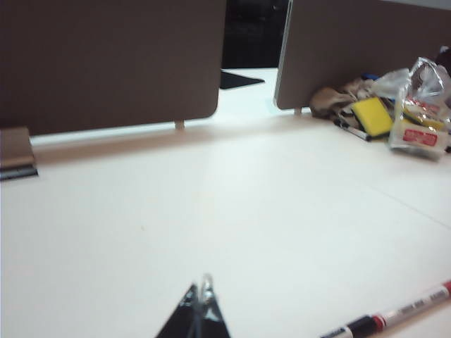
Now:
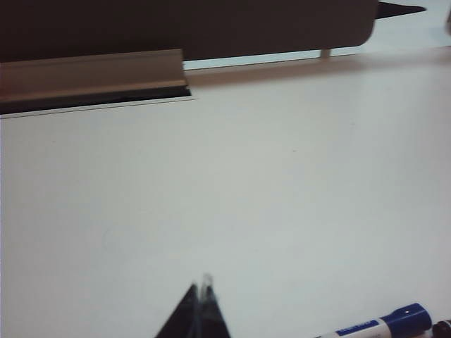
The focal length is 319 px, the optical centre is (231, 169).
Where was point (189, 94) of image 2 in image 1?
[37, 173]
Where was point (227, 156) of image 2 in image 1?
[76, 245]
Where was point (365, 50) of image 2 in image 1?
[215, 120]
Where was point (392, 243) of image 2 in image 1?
[225, 311]
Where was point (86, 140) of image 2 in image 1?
out of view
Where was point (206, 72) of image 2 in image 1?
[58, 147]
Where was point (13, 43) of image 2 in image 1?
out of view
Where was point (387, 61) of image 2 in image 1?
[231, 131]
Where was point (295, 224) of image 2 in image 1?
[141, 311]
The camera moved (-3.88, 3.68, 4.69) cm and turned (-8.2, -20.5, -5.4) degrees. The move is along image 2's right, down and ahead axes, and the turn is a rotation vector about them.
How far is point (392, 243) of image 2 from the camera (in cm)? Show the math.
Match in image 1: (225, 311)
Lens distortion: small
Corrected for the turn = (225, 311) rotated by (8.2, 20.5, 5.4) degrees = (329, 269)
Disparity in x = 329 - 392 = -63 px
Pixels from centre = 329 - 231 = 98 px
Depth = (focal length * move right - pixels from centre * move ahead) / disparity = (319 * (-3.88) - 98 * 4.69) / (-63) = (-1237.72 - 459.62) / (-63) = -1697.34 / (-63) = 26.9 cm
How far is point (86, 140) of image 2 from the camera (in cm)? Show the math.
Match in image 1: out of view, so can't triangulate
Depth ~ 43.3 cm
